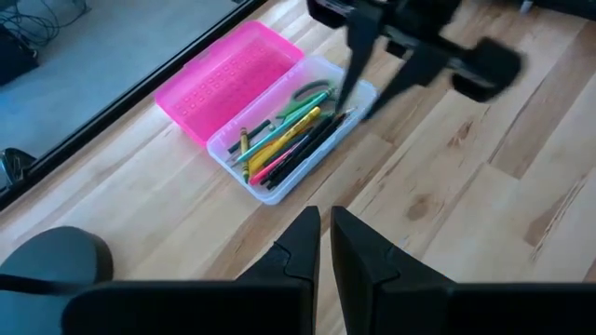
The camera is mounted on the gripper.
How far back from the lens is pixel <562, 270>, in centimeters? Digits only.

29.4

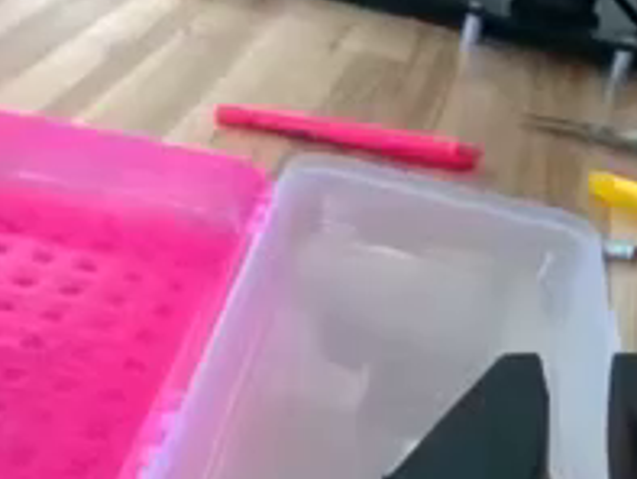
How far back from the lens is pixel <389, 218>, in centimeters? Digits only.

43.1

